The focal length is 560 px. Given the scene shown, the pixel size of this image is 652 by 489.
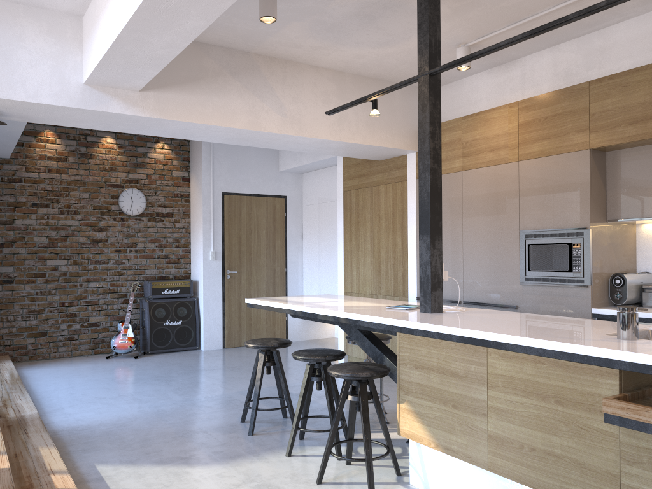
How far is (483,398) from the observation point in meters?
2.54

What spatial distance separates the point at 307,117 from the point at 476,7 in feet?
5.34

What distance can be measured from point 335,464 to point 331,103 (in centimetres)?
297

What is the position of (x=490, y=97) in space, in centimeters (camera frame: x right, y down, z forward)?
(143, -135, 491)

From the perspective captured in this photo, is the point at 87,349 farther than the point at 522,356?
Yes

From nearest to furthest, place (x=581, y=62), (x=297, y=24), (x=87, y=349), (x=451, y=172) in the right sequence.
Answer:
(x=297, y=24), (x=581, y=62), (x=451, y=172), (x=87, y=349)

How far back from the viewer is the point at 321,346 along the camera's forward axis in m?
7.83

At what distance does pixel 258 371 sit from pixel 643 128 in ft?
10.0

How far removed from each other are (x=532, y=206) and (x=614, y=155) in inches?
26.1

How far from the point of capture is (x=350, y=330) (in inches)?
158

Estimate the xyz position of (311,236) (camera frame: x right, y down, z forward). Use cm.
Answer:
(-21, -24, 816)

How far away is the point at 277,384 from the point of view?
4277 millimetres

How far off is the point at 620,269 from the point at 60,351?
6.24m

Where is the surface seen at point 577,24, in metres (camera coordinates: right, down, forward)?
(1.77, -1.61, 3.98)

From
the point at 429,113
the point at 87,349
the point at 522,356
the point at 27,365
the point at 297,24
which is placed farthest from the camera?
the point at 87,349

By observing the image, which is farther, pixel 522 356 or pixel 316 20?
pixel 316 20

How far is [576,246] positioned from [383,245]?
7.22 ft

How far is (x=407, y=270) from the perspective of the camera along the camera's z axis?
18.4 ft

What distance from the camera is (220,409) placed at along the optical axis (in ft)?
15.2

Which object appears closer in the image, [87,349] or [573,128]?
[573,128]

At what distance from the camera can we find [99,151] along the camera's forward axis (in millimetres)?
7250

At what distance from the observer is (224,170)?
25.2 ft

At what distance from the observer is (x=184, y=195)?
7.86 m
